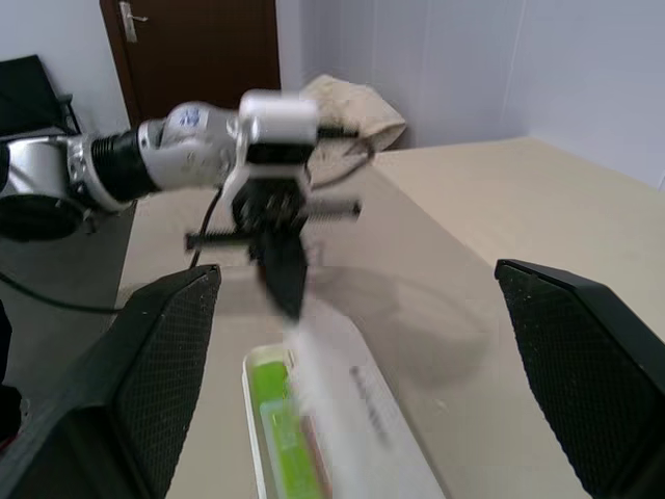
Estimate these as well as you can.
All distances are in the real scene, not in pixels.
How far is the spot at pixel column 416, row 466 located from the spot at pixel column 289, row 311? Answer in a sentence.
In the real scene, the spot at pixel column 416, row 466 and the spot at pixel column 289, row 311 are separated by 11 cm, point to point.
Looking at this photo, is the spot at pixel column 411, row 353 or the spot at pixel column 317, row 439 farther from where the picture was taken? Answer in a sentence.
Measured from the camera, the farther of the spot at pixel column 411, row 353 and the spot at pixel column 317, row 439 is the spot at pixel column 411, row 353.
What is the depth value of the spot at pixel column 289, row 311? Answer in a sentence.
The z-distance from the camera to the spot at pixel column 289, row 311 is 25 cm.
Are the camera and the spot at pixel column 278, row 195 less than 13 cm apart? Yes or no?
No
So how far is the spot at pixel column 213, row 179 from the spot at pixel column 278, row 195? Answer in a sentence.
The spot at pixel column 213, row 179 and the spot at pixel column 278, row 195 are 10 cm apart.
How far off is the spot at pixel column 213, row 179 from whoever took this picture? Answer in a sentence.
The estimated depth of the spot at pixel column 213, row 179 from the camera is 34 cm.
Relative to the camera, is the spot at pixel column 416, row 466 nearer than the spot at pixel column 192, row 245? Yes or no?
Yes
